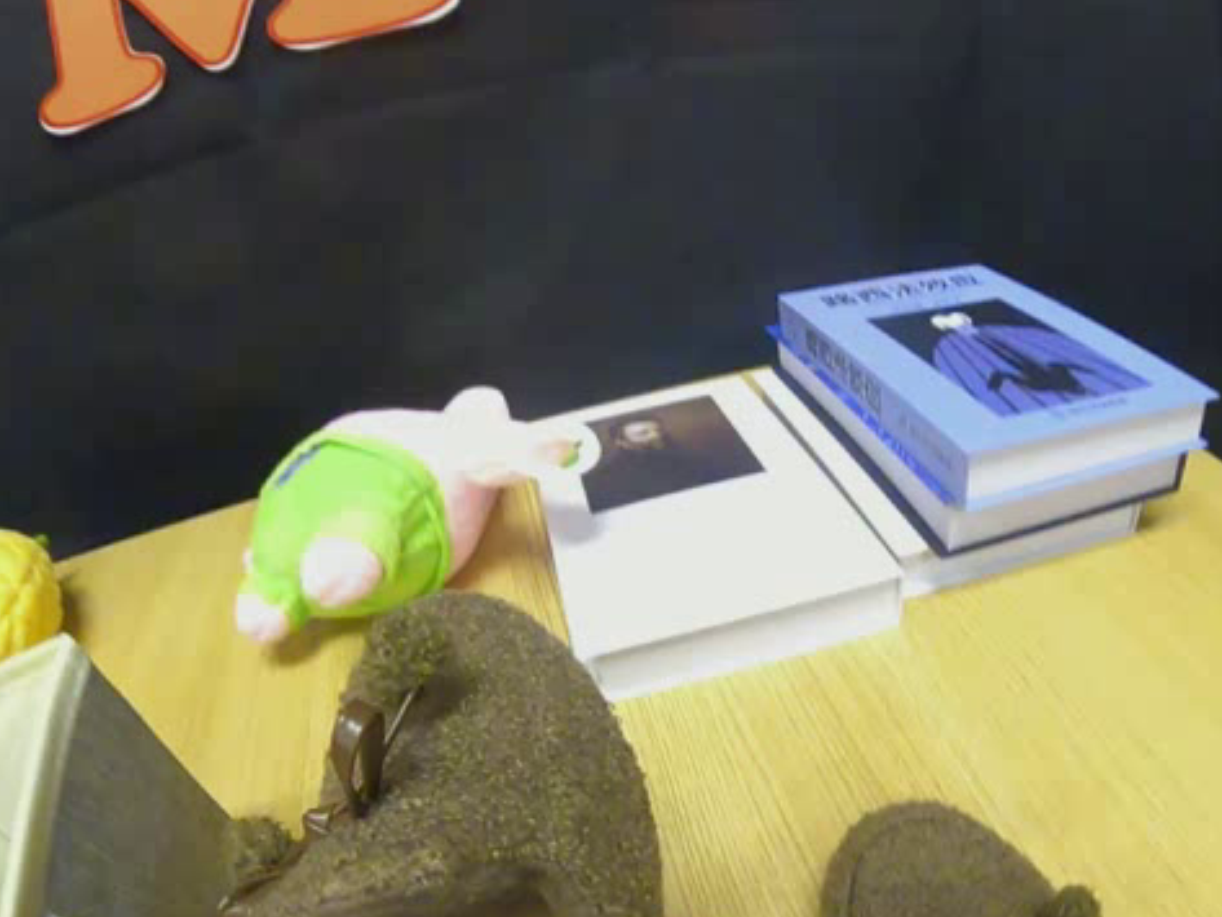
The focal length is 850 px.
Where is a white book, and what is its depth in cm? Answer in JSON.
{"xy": [719, 556], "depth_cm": 43.2}
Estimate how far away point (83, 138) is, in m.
0.491
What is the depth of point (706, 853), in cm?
32.4
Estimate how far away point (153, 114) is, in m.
0.500
